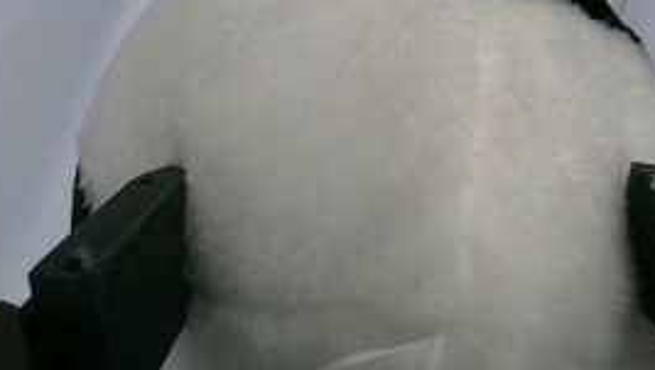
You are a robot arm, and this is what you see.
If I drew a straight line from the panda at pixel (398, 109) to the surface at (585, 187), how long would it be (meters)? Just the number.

0.034

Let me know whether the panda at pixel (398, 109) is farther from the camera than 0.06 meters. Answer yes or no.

Yes

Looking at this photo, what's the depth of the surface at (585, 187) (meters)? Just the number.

0.085

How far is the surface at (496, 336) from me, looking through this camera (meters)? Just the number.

0.080

